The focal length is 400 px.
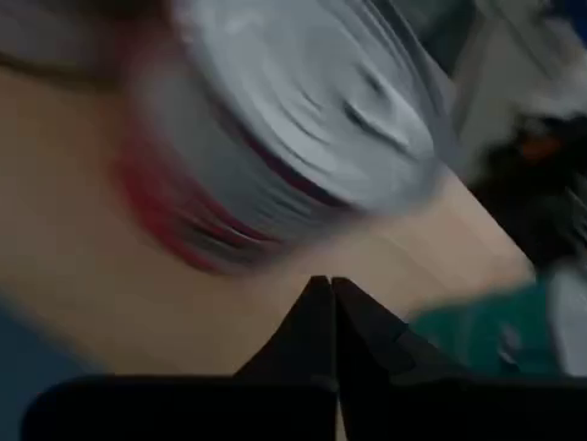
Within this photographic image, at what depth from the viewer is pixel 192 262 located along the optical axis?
0.125 m

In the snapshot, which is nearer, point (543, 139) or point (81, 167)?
point (81, 167)

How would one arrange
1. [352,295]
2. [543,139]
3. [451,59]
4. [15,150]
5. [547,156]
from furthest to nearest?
[451,59], [543,139], [547,156], [15,150], [352,295]

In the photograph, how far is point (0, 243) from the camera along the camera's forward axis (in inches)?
3.99

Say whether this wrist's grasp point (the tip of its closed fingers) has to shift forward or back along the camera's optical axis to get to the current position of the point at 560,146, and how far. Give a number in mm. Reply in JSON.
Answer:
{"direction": "forward", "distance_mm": 1273}

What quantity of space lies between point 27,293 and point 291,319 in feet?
0.238

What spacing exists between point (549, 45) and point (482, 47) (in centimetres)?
154.2

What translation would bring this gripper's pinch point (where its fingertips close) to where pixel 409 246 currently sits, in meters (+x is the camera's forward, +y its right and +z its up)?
(0.093, 0.048, 0.005)

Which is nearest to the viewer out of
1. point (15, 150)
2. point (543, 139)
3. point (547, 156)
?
point (15, 150)

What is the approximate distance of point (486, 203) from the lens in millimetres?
1634

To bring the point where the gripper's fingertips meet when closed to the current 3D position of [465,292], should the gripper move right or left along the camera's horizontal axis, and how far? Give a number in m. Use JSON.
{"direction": "right", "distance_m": 0.086}

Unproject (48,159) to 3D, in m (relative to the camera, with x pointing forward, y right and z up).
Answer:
(0.113, -0.070, 0.017)

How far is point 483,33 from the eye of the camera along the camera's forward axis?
3.275m

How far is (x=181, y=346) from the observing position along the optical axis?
117 millimetres

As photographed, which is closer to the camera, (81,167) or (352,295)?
(352,295)

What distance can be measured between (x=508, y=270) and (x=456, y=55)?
3.003 m

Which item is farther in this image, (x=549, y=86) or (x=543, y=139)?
(x=549, y=86)

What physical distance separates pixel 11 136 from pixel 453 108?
2.710 metres

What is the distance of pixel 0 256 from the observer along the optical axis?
101mm

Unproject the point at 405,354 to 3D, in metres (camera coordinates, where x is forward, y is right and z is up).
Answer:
(0.063, 0.018, -0.021)

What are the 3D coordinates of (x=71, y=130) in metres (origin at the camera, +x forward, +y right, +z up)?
(0.120, -0.067, 0.027)

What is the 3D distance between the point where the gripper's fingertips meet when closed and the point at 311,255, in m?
0.053

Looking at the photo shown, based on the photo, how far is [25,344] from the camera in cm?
9.8

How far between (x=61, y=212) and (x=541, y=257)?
2065mm

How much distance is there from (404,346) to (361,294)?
2.4cm

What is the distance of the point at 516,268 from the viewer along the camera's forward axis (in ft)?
0.868

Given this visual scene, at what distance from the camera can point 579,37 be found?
13.227 ft
